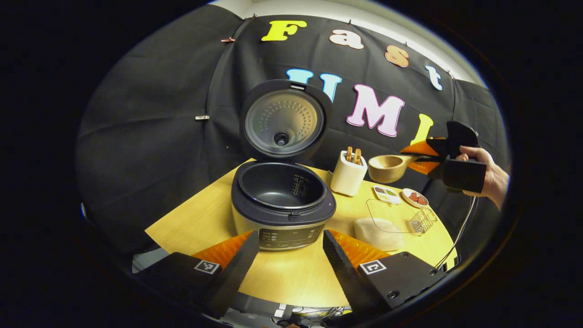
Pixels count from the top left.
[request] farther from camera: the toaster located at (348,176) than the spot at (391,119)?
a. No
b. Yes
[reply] a. No
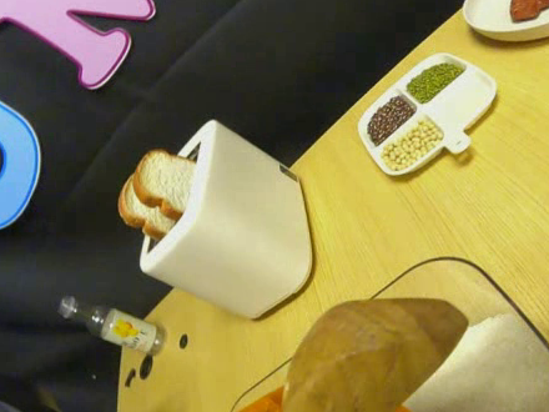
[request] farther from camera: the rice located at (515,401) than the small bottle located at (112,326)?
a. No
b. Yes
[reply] a. No
